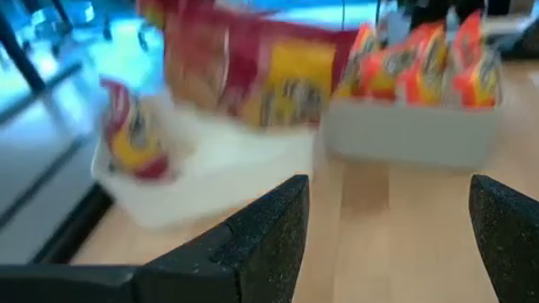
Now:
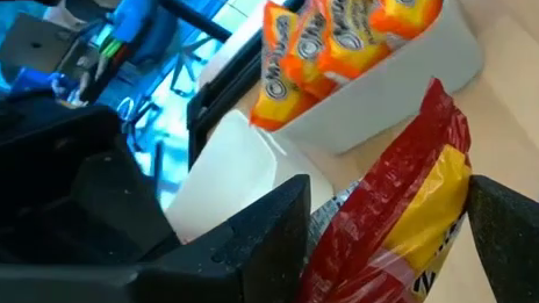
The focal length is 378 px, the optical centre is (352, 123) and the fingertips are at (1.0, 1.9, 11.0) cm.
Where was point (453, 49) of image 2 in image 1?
[478, 136]
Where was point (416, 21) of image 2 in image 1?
[478, 98]
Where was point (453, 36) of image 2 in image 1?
[486, 128]
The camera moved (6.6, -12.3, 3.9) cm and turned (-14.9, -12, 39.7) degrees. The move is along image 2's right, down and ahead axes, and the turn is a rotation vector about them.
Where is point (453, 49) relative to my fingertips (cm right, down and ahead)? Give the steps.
Same point in image 1: (478, 136)
Lens distortion: small
Corrected for the turn = (478, 136) rotated by (14.9, 12, -39.7) degrees = (517, -87)
Parallax in y = -87 − 49 = -136 px
Pixels from centre = -87 − 123 = -210 px
Depth = (focal length × move down − pixels from centre × move ahead) ÷ parallax = (378 × (-12.3) − (-210) × 3.9) ÷ (-136) = (-4649.4 − (-819)) ÷ (-136) = -3830.4 ÷ (-136) = 28.2 cm
Right of the camera = (x − centre x) × depth ÷ focal length = (453 − 352) × 28.2 ÷ 378 = 7.5 cm
Down from the camera = (y − centre y) × depth ÷ focal length = (49 − 123) × 28.2 ÷ 378 = -5.5 cm
From the fingertips = (right, down, depth) − fingertips = (7.5, -5.5, 28.2) − (1.0, 1.9, 11.0) = (6.5, -7.4, 17.2) cm
Between the fingers? no
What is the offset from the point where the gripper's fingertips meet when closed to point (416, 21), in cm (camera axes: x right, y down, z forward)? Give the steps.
Same point in image 1: (478, 98)
Lens distortion: small
Corrected for the turn = (478, 98) rotated by (14.9, 12, -39.7) degrees = (491, -125)
Parallax in y = -125 − 21 = -146 px
Pixels from centre = -125 − 123 = -248 px
Depth = (focal length × move down − pixels from centre × move ahead) ÷ parallax = (378 × (-12.3) − (-248) × 3.9) ÷ (-146) = (-4649.4 − (-967.2)) ÷ (-146) = -3682.2 ÷ (-146) = 25.2 cm
Right of the camera = (x − centre x) × depth ÷ focal length = (416 − 352) × 25.2 ÷ 378 = 4.3 cm
Down from the camera = (y − centre y) × depth ÷ focal length = (21 − 123) × 25.2 ÷ 378 = -6.8 cm
From the fingertips = (right, down, depth) − fingertips = (4.3, -6.8, 25.2) − (1.0, 1.9, 11.0) = (3.3, -8.7, 14.2) cm
Between the fingers? no
